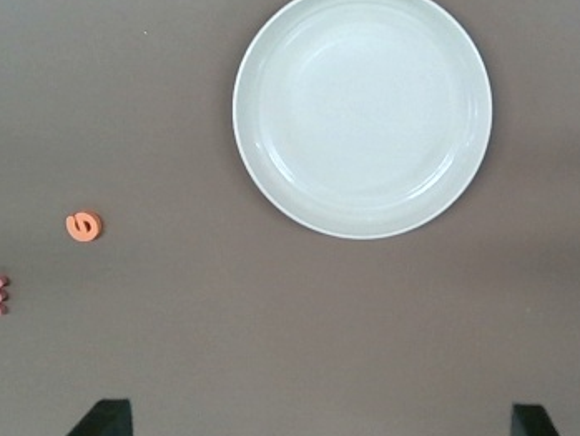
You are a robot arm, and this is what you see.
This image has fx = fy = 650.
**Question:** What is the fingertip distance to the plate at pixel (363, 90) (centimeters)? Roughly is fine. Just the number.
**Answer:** 37

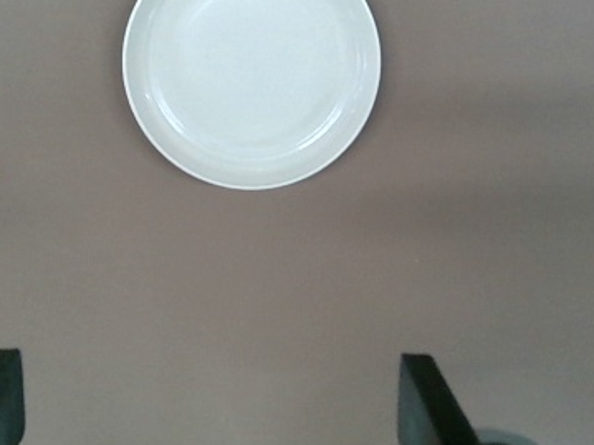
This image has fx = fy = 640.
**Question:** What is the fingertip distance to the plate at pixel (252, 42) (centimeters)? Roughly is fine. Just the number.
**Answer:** 37

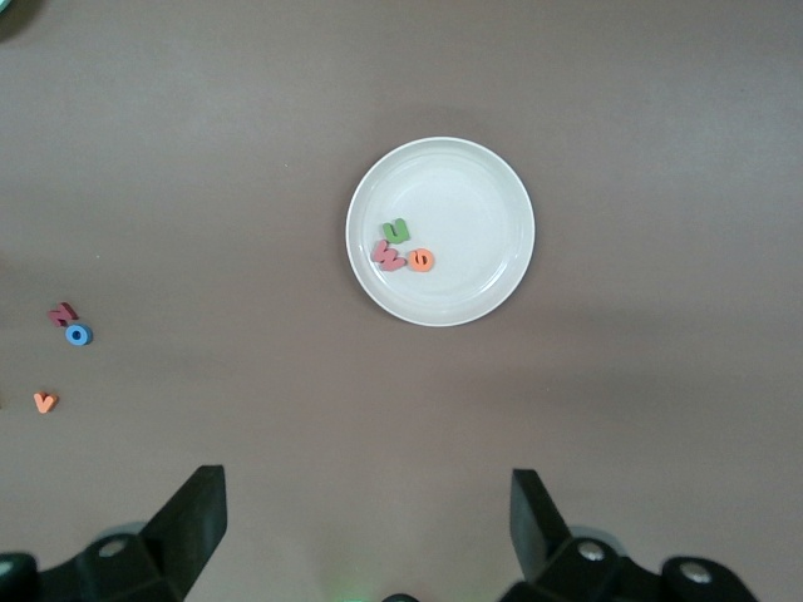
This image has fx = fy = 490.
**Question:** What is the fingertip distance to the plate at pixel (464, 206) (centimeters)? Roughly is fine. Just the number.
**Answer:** 40

